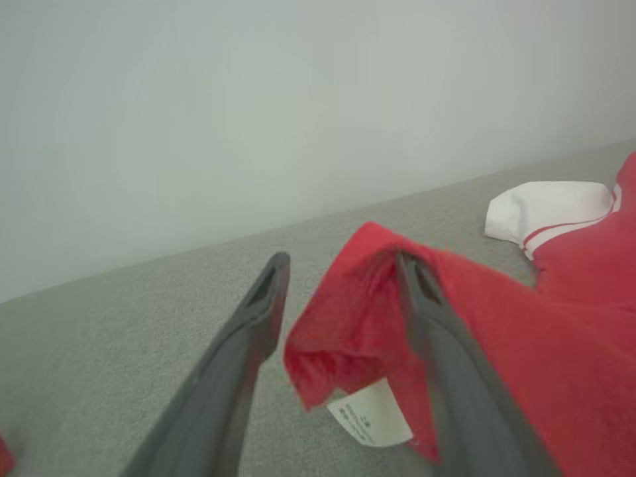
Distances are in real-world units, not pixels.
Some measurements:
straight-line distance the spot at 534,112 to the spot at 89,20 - 64.0 centimeters.
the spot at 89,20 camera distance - 35.7 centimeters.
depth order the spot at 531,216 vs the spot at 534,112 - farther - The spot at 534,112.
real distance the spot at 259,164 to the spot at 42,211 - 29.4 centimeters.
